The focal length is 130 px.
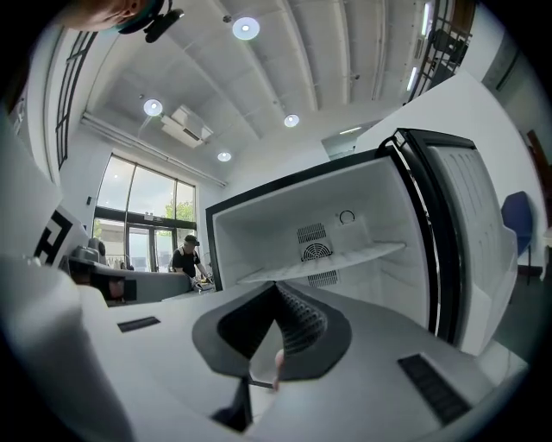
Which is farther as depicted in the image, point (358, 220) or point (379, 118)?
point (379, 118)

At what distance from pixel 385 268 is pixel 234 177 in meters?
5.630

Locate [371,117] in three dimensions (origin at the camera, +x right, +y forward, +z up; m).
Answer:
(3.519, 3.463, 3.742)

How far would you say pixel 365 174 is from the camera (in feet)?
0.680

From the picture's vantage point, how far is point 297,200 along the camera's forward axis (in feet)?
0.928

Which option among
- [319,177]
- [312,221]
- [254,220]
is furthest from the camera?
[312,221]

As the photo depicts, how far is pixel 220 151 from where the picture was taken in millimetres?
4867

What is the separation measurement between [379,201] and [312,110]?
580.7 cm

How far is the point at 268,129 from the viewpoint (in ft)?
15.219

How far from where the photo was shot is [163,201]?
341.1 centimetres

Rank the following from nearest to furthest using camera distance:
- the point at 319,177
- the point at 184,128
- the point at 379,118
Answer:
the point at 319,177 < the point at 184,128 < the point at 379,118

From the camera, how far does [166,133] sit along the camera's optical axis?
3095 mm

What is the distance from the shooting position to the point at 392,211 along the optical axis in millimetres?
202

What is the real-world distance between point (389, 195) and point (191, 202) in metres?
5.482

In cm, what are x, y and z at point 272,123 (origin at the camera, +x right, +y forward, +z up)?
(-13.4, 436.7, 368.9)

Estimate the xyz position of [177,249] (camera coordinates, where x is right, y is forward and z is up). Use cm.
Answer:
(-139.3, 154.6, -44.0)

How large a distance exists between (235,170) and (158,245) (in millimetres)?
3975

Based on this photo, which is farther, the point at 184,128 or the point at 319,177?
the point at 184,128

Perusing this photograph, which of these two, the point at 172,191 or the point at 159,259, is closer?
the point at 159,259

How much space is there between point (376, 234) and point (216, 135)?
18.239 feet

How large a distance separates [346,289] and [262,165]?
5099 mm

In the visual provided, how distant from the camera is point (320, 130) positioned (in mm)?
4180

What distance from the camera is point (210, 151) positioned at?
468.6 centimetres
